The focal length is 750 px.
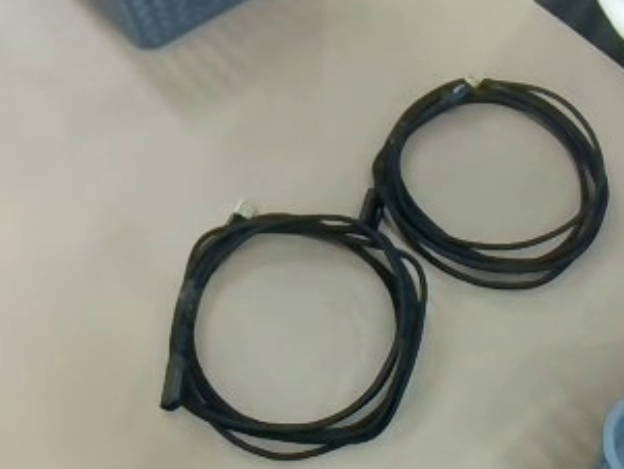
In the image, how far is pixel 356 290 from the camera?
0.48 metres

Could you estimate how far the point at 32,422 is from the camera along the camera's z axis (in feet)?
1.50

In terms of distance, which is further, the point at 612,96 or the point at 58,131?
the point at 58,131

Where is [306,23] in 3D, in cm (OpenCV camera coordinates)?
(-0.6, -18.2, 62.7)

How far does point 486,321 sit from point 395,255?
2.82 inches

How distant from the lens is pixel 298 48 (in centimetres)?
61.2

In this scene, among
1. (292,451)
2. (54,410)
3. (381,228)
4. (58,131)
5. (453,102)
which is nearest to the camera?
(292,451)

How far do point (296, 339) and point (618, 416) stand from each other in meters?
0.23

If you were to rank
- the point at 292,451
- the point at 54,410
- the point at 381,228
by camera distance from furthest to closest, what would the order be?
the point at 381,228 > the point at 54,410 > the point at 292,451

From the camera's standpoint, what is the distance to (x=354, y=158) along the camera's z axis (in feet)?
1.78

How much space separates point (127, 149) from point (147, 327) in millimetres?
158

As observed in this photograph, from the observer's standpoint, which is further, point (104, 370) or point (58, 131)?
point (58, 131)

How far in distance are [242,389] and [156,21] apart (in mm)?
328

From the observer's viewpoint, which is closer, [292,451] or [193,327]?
[292,451]

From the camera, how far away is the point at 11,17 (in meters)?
0.69

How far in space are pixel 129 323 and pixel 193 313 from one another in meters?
0.05

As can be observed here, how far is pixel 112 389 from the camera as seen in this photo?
0.47 m

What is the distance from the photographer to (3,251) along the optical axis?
535 millimetres

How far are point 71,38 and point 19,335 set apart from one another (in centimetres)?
30.0

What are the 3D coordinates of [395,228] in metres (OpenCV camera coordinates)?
(0.057, -0.005, 0.507)

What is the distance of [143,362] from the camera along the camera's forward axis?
1.548 feet

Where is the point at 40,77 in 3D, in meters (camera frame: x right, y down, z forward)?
(-0.242, -0.146, 0.632)

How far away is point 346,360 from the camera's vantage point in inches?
18.04
